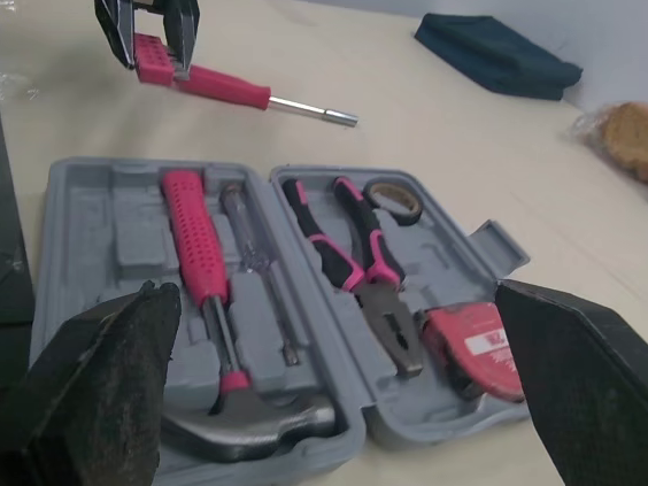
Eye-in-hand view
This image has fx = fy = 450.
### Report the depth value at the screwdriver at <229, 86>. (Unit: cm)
around 41.5 cm

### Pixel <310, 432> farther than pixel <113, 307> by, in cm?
around 11.0 cm

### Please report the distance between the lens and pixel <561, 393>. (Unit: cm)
around 7.5 cm

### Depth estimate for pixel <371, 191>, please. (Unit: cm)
around 34.4 cm

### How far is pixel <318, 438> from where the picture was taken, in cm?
around 18.6 cm

